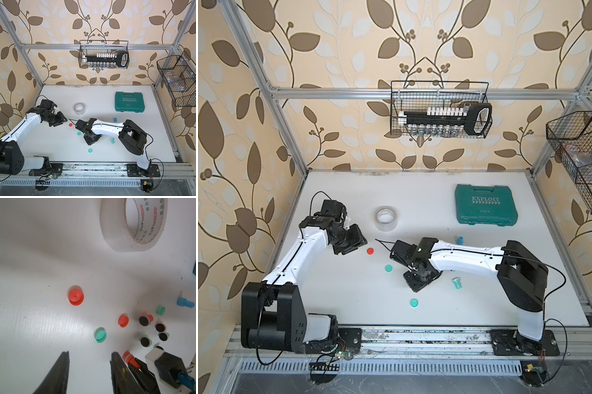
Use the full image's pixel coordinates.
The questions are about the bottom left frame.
Input: Which way is the tape roll @ [132, 223] from the fingertips, left or right, and how far, in cm? Return JSON. Count left as positive.
Output: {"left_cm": -7.7}
Input: Which one, up or down in the camera frame, makes the tool point straight at the tape roll @ [132, 223]? Return JSON.
Output: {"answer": "up"}
Input: Is the separation between the blue stamp @ [184, 302] and the tool tip below 64 cm? Return JSON.
Output: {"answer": true}
Input: Say whether the lone red cap @ [76, 297] is less than 20 cm from the pincer tips. Return JSON.
Output: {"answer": true}
Input: In the direction the gripper is pointing, how far off is the tape roll @ [132, 223], in cm? Return JSON.
Output: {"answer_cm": 17.3}
